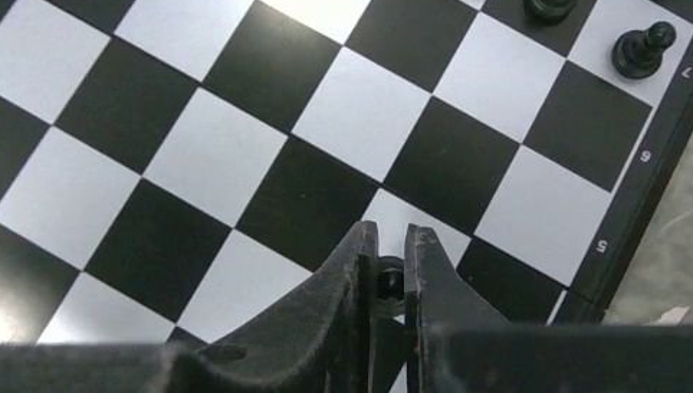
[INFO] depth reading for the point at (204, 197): 19.2 centimeters
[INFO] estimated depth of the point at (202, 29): 19.7 centimeters
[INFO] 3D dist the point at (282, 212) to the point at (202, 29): 6.3 centimeters
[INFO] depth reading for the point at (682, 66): 18.7 centimeters
